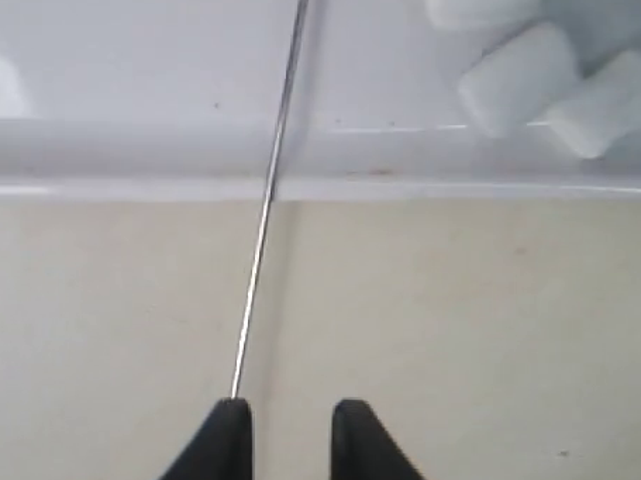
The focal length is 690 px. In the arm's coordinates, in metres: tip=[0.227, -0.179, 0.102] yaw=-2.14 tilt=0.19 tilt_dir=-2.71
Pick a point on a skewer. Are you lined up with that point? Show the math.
Skewer: at (269, 196)
Where the gripper would land: (239, 217)
Offset right in the picture ≈ 0.009 m
Offset up in the picture ≈ 0.008 m
Picture right, in the arm's axes = (cos(yaw), sin(yaw)) = (cos(-2.14), sin(-2.14)) = (-0.539, -0.842)
Picture up, in the arm's axes = (-sin(yaw), cos(yaw)) = (0.842, -0.539)
Move = offset right * picture right + offset up * picture up = 0.009 * (-0.539, -0.842) + 0.008 * (0.842, -0.539) = (0.002, -0.012) m
Goal = tip + move = (0.227, -0.179) + (0.002, -0.012) = (0.229, -0.191) m
Length of the move = sqrt(0.002^2 + (-0.012)^2) = 0.012 m
Lined up (within 0.02 m)? 0.012 < 0.02, so yes
